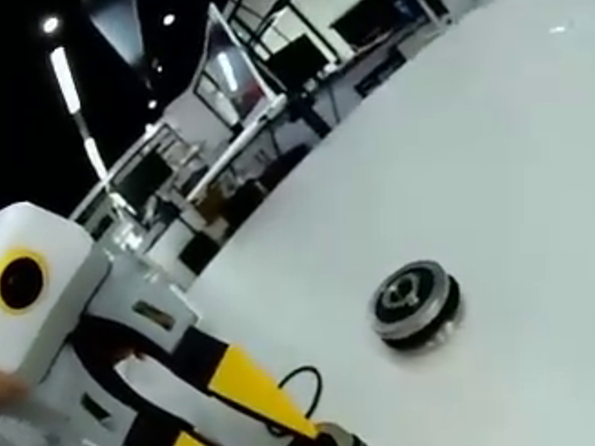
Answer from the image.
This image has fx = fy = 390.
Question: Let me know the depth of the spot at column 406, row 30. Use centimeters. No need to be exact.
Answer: 184 centimeters

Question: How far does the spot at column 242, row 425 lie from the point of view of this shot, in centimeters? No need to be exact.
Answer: 20 centimeters

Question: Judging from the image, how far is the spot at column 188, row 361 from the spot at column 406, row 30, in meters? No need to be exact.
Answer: 2.12 meters

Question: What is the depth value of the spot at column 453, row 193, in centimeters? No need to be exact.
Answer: 23 centimeters

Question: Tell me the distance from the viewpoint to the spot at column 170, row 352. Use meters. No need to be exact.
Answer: 0.14 meters

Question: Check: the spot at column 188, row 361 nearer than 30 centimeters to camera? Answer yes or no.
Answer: yes

